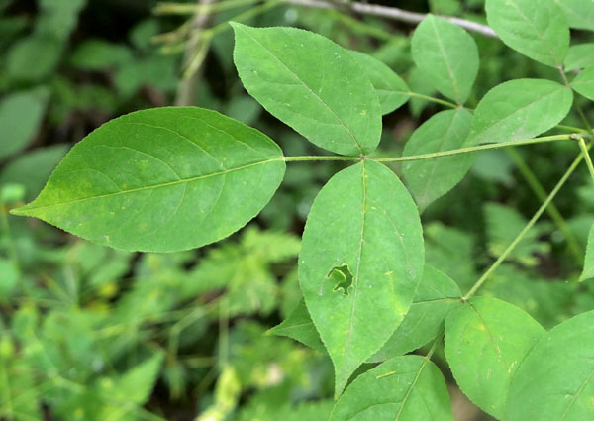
1. Distance from the green stem at column 435, row 154 to the leaf midrib at column 145, row 188?
The distance is about 7.9 centimetres.
2. What's the range from the camera to the green leaflet at column 161, row 180?
The green leaflet at column 161, row 180 sits about 21.7 centimetres away.
3. the camera and the green stem at column 435, row 154 less than 40 centimetres apart? True or false?
true
4. Give the depth of pixel column 236, row 178 relative to the camera.
Roughly 22.2 centimetres from the viewpoint.
5. Guess how far the leaf midrib at column 145, row 188 is from the lens.
That's 21.7 centimetres.
6. So how far away from us is pixel column 489, row 333 in this picture?
22.1 centimetres, roughly.
